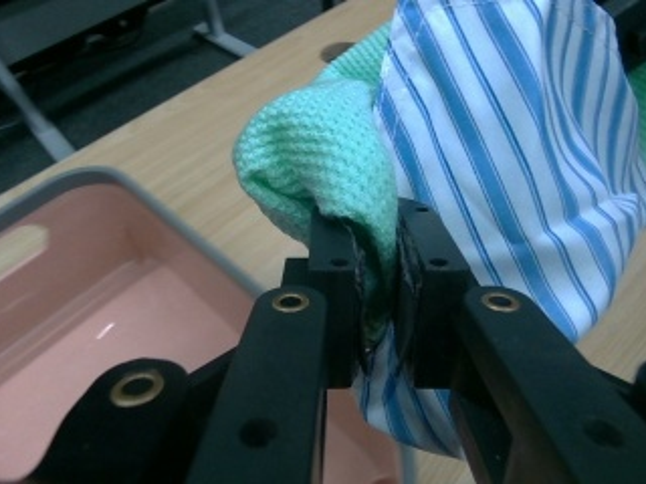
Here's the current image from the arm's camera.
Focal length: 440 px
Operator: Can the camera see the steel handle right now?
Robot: No
Operator: Measure how far the tub seen at <63, 303> and the spot at pixel <31, 113> are from each other. Report lengths in inches. Reply in plain English. If it isn't there, say n/a.
Robot: Around 58.3 in.
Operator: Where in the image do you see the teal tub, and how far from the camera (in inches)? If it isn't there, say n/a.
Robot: n/a
Operator: How far is it from the striped cloth seen at <525, 142> over to the spot at pixel <116, 101> (inches)? Reply in plain English. If it isn't there, say n/a.
Robot: About 70.6 in.
